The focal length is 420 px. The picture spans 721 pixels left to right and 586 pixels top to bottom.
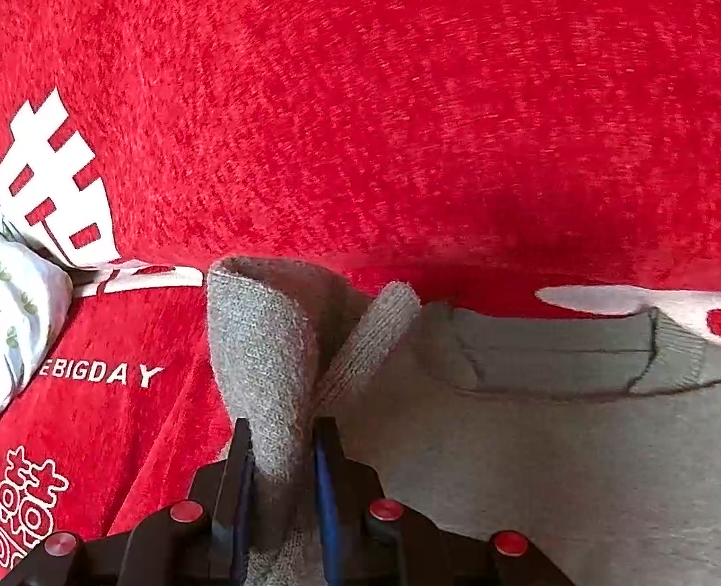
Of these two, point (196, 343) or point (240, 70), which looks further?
point (196, 343)

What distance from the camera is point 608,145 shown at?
0.133 metres

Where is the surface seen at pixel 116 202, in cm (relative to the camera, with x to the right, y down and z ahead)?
(-21.7, -8.8, 32.3)

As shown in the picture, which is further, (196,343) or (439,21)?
(196,343)

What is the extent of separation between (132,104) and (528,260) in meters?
0.280

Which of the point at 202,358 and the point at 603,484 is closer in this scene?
the point at 603,484

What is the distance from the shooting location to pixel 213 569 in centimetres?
5.6

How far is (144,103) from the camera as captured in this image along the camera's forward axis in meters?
0.232

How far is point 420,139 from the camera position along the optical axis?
168 mm

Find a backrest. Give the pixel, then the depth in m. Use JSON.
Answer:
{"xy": [359, 71], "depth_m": 0.156}

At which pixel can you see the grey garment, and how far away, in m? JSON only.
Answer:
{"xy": [594, 475], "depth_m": 0.162}

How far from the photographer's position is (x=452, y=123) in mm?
157

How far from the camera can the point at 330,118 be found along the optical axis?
0.572 ft

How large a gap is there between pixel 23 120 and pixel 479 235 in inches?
17.53

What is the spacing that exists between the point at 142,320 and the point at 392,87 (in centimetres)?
38.6

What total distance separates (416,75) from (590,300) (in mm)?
165

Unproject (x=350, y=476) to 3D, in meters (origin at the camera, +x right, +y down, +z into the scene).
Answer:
(-0.001, 0.041, 0.087)

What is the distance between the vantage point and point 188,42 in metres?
0.182

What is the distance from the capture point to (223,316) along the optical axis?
4.17 inches
